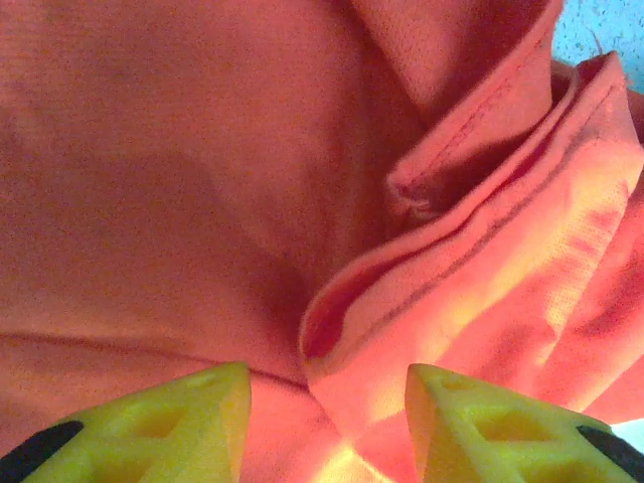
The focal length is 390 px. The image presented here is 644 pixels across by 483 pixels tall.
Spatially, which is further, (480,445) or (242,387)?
(242,387)

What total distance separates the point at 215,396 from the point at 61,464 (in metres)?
0.025

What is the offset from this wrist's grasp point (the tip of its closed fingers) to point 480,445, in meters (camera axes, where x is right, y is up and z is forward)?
(0.023, 0.004, -0.035)

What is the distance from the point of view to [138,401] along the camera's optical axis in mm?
71

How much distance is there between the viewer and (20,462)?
0.055 metres

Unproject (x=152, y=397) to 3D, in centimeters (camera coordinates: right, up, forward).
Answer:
(-3.1, -2.9, 7.2)

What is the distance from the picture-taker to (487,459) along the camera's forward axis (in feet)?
0.181

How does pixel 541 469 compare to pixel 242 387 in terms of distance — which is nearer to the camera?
pixel 541 469

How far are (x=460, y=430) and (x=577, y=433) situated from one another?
1.8 cm

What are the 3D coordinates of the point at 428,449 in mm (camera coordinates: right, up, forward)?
(20, -40, 74)

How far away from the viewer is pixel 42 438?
60mm

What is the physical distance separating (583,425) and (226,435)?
0.204ft

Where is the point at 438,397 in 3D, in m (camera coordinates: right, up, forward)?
(0.022, -0.029, 0.072)

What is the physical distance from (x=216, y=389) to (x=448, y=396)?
0.044 meters

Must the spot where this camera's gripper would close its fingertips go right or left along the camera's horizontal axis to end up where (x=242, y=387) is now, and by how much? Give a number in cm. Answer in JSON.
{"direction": "left", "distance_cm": 1.8}

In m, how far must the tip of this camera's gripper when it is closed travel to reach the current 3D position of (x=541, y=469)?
0.047

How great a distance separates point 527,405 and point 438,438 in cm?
1.7

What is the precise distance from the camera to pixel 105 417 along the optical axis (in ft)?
0.215

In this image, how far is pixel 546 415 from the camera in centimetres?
6.6

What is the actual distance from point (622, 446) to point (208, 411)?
0.065m

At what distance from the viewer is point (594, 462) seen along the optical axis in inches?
2.14

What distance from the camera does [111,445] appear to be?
0.059m

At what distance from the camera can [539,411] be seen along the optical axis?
6.8 cm
